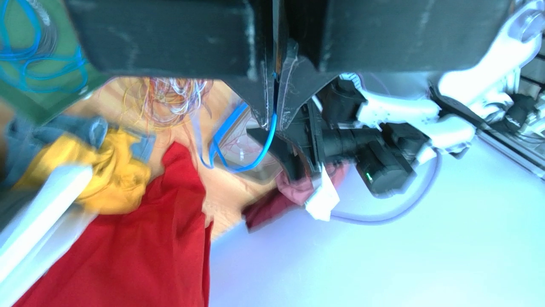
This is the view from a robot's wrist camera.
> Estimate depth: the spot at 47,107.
496 millimeters
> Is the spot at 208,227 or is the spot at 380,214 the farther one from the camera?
the spot at 380,214
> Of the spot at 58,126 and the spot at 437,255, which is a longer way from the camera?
the spot at 437,255
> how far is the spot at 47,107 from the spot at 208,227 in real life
378 millimeters
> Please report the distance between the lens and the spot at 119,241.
590 millimeters
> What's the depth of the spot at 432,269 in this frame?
610 millimeters
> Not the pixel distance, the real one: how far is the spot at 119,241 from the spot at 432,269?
694 millimeters
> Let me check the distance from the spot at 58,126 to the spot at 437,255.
833 millimeters
